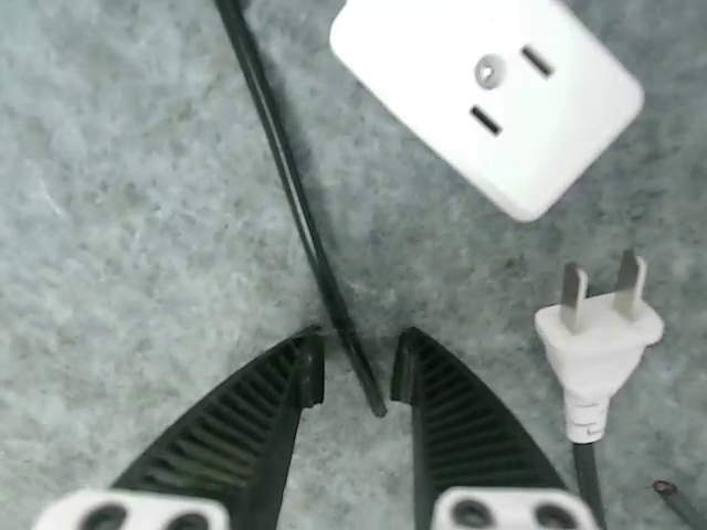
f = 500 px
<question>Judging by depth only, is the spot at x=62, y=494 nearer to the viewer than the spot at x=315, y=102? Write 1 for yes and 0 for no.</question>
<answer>0</answer>
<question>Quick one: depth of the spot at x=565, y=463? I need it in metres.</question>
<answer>About 0.134 m.</answer>
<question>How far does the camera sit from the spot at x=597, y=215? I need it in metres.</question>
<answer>About 0.113 m.</answer>
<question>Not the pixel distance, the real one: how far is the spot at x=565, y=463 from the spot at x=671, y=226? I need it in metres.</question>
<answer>About 0.067 m.</answer>
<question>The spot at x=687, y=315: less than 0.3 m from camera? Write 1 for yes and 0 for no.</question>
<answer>1</answer>
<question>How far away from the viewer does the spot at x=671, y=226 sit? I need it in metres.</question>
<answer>About 0.114 m.</answer>
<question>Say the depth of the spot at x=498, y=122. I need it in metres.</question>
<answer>About 0.087 m.</answer>
